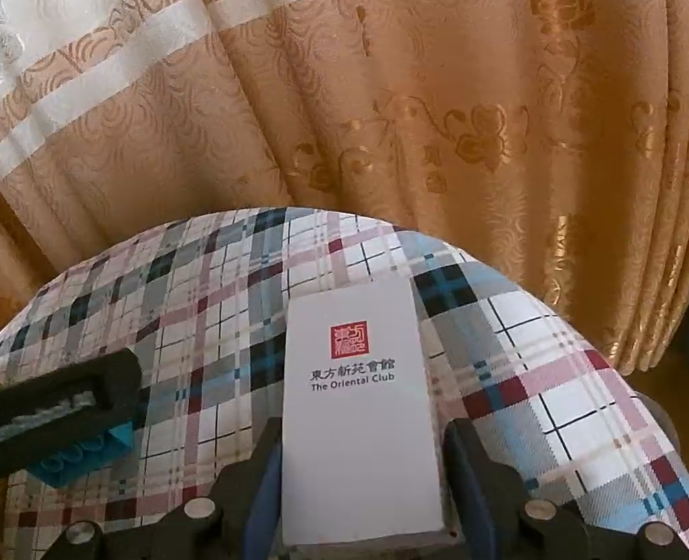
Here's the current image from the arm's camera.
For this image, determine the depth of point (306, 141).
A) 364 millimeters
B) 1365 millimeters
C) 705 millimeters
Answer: A
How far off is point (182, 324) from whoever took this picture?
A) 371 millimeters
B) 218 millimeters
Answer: B
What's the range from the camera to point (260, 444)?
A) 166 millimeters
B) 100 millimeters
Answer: B
